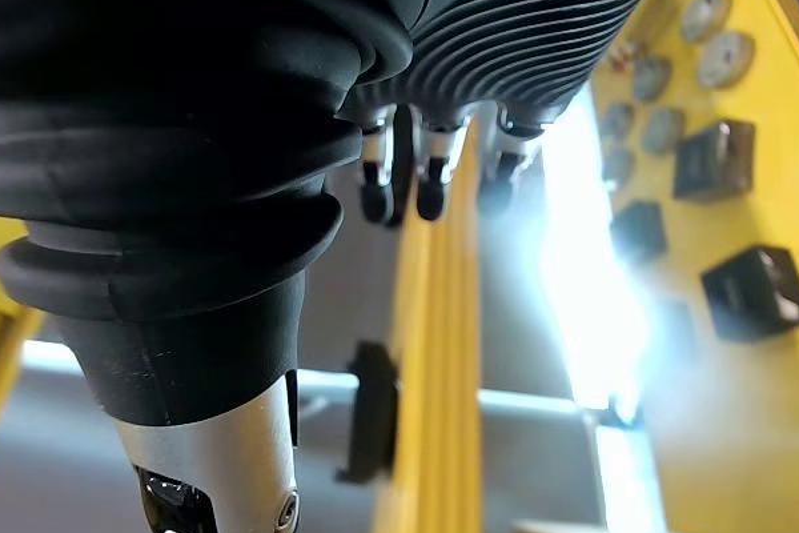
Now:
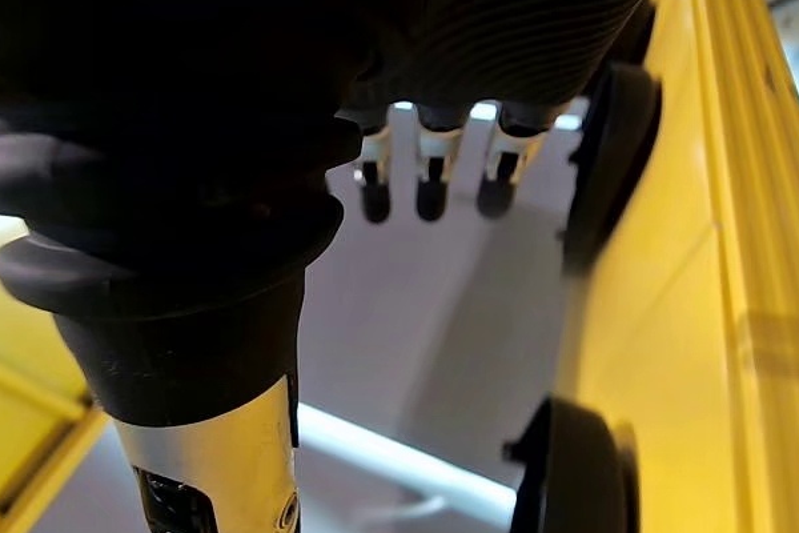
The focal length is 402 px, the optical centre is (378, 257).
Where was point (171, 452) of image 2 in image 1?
on the gripper
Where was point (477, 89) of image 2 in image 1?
on the gripper
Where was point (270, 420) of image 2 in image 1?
on the gripper
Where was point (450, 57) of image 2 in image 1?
on the gripper
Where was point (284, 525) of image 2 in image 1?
on the gripper
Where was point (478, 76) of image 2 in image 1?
on the gripper
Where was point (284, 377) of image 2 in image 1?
on the gripper
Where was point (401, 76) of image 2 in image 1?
on the gripper
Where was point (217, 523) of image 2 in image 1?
on the gripper
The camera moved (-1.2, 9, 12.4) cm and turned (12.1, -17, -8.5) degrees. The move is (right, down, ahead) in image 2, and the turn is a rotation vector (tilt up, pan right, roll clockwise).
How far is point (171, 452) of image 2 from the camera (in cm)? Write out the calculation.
In image 1: it moves with the camera, so can't triangulate
Estimated depth: about 6.7 cm
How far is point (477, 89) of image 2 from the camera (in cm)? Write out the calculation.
In image 1: it moves with the camera, so can't triangulate
Estimated depth: about 7.7 cm
